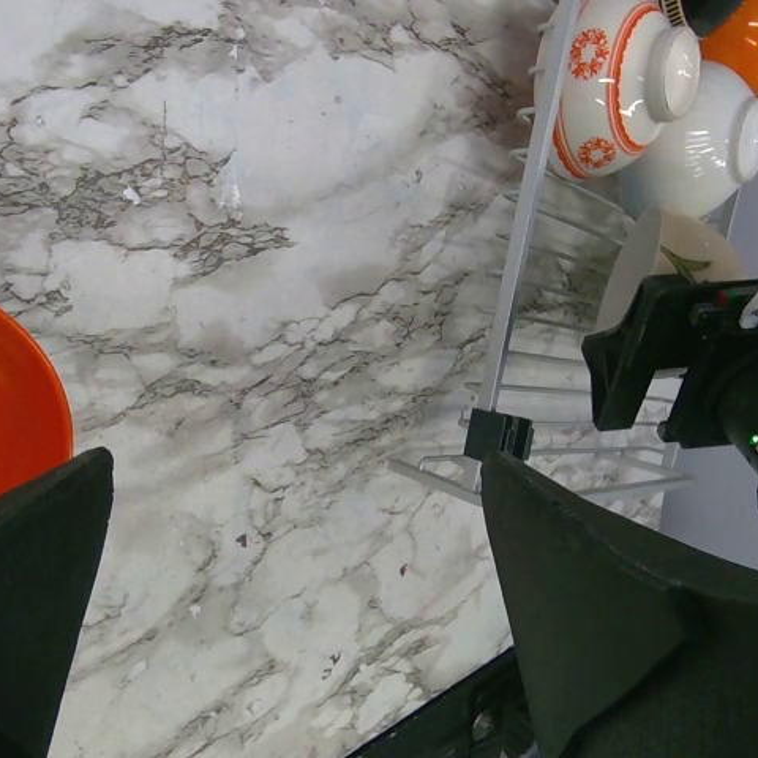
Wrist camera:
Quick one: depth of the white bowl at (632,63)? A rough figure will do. The camera's distance to the white bowl at (632,63) comes out to 34 cm.
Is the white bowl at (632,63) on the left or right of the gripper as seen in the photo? With the gripper as reference, the white bowl at (632,63) sits to the right.
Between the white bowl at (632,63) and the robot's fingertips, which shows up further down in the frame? In the frame, the robot's fingertips appear further down.
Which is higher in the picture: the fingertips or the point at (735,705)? The fingertips are higher in the picture.
